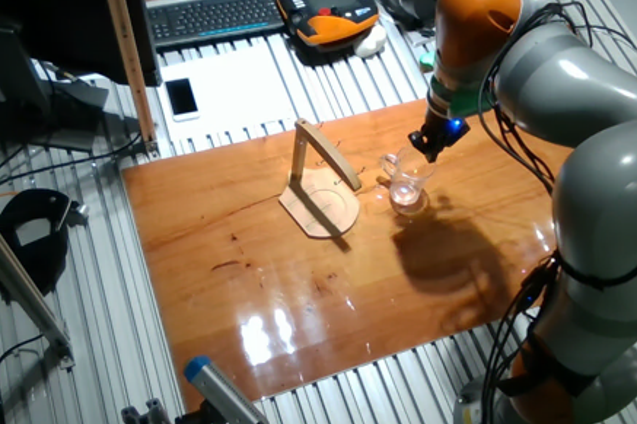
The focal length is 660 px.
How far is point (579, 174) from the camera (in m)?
0.747
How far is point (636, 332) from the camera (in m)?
0.877
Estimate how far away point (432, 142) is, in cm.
129.1
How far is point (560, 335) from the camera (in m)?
0.920
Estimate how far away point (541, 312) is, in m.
0.965
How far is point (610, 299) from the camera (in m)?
0.838
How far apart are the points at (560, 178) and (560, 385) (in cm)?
32.5
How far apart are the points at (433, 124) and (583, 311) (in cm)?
48.8
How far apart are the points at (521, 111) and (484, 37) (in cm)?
17.4
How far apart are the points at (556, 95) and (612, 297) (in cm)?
26.7
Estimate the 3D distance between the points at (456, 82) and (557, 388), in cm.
51.1
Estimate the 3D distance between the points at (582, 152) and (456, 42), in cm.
34.0
